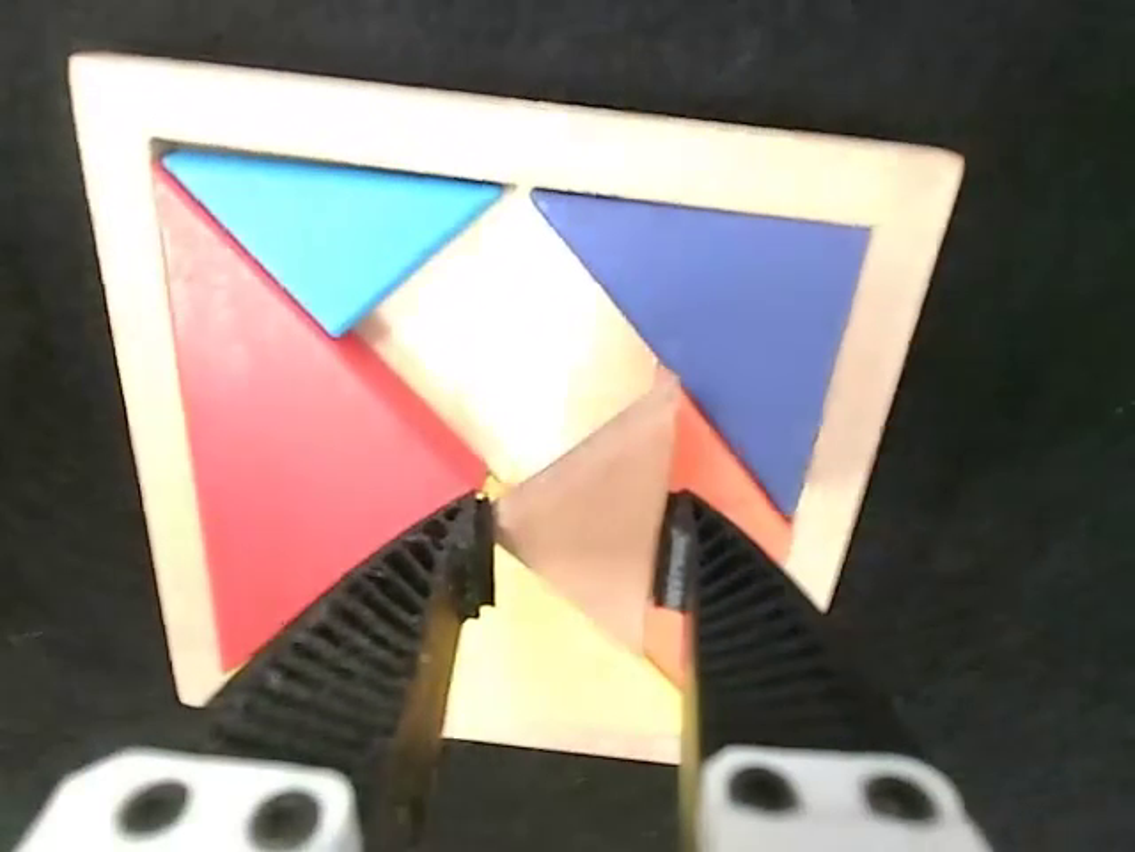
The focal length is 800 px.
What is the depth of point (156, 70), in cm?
11.0
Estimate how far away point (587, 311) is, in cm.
12.6
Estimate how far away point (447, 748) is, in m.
0.172
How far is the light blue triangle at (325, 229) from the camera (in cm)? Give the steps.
Real size ~ 2.3 cm
Edges: (315, 318), (334, 163)
Apparent size = sqrt((334 - 315)**2 + (318 - 163)**2) = 156 px
Distance from the camera = focal length * real size / apparent size = 800 * 2.3 / 156 = 11.8 cm
